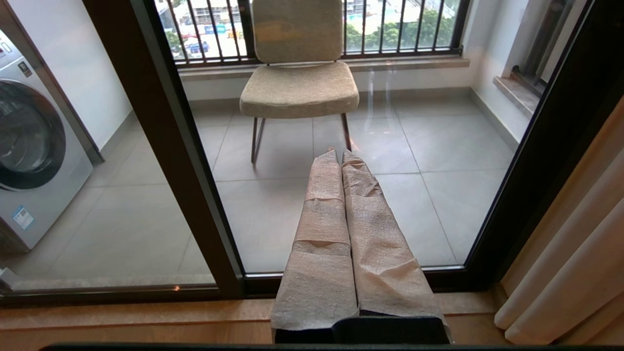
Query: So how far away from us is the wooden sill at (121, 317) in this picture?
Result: 113.9 centimetres
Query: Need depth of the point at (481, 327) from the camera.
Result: 100.3 centimetres
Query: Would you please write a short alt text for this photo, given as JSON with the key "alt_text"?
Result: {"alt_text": "A gripper with wrapped fingers points toward a beige chair on a tiled balcony, with a front-loading washing machine on the left and a curtain on the right."}
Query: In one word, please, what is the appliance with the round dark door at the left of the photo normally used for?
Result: Laundry
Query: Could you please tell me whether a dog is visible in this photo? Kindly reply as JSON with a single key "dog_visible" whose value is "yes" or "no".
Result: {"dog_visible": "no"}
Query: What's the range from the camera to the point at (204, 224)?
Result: 90.9 centimetres
